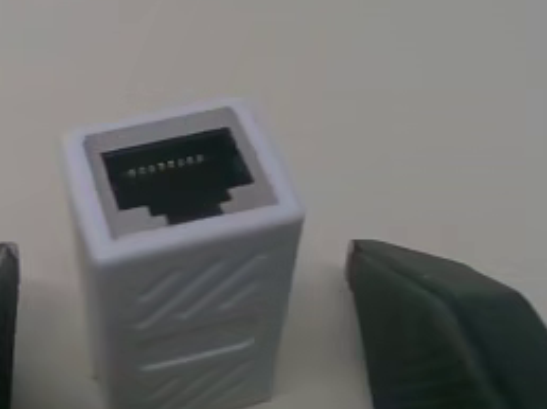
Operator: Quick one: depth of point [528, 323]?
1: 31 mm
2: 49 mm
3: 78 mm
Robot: 3
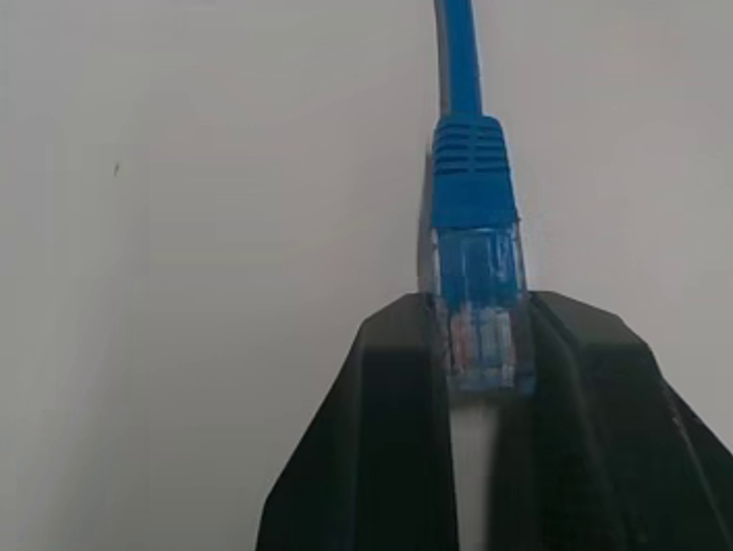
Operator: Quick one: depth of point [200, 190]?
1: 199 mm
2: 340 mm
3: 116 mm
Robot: 3
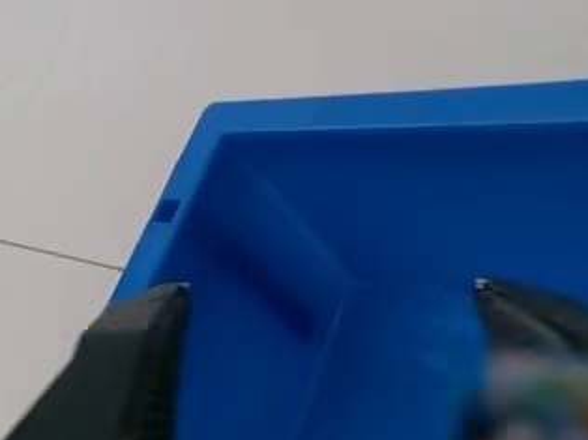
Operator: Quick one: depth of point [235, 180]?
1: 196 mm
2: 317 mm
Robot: 1
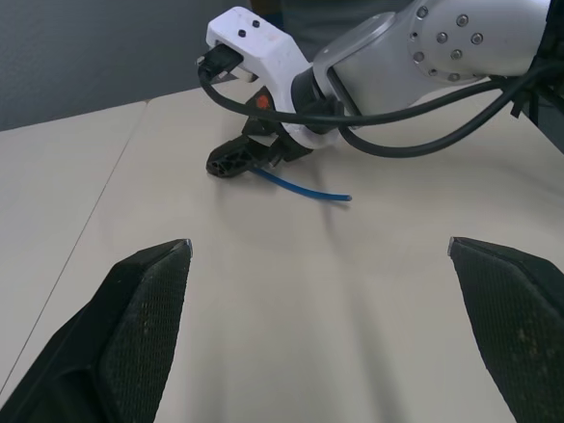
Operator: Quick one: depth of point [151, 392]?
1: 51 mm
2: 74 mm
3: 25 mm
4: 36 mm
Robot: 2
